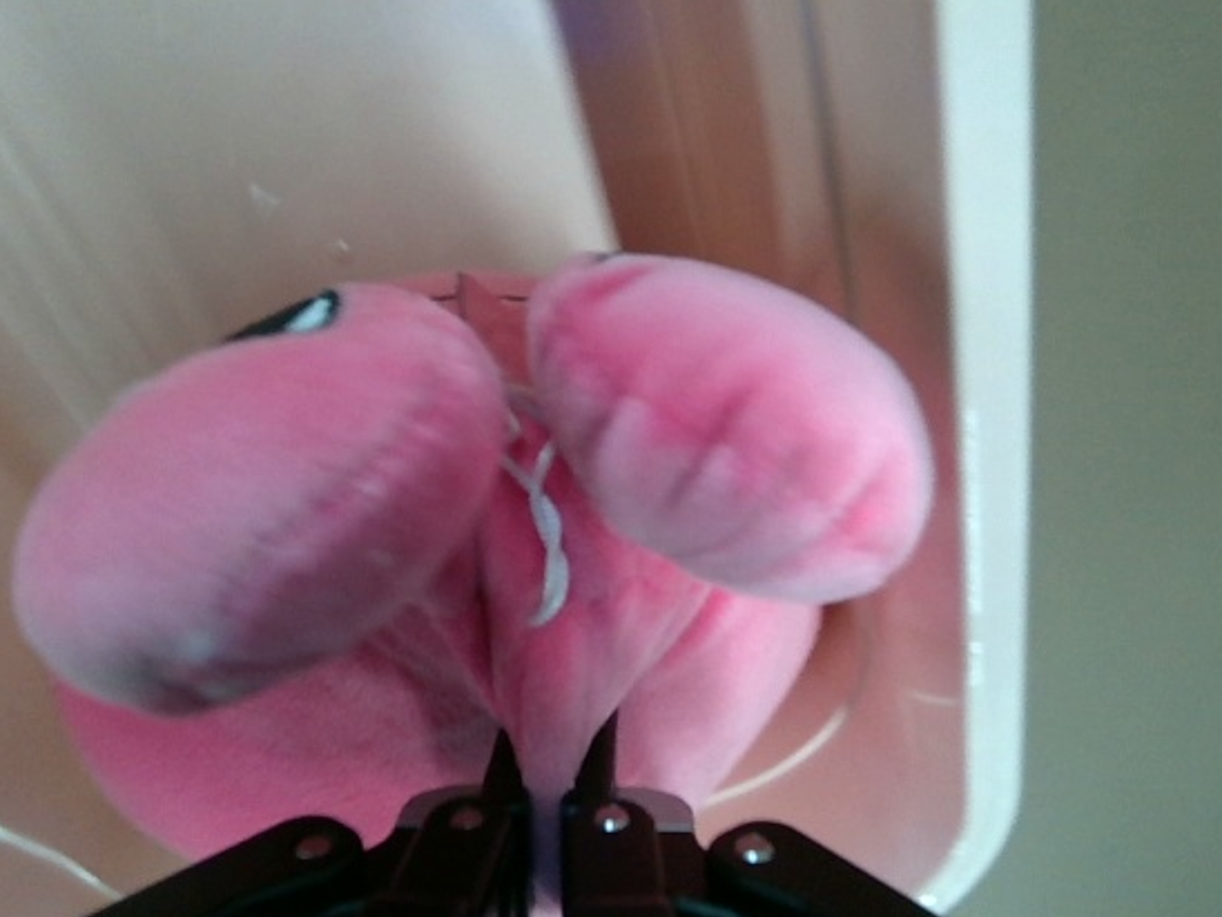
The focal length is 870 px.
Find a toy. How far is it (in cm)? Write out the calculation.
Pixel: (398, 527)
Endpoints: (16, 601), (929, 498)
Apparent size = √((929 − 16)² + (601 − 498)²) = 919 px
Physical size ≈ 14.0 cm
Depth = focal length × physical size / apparent size = 870 × 14.0 / 919 = 13.3 cm
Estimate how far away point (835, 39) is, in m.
0.157
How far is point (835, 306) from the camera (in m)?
0.201
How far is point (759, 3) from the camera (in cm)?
19.6
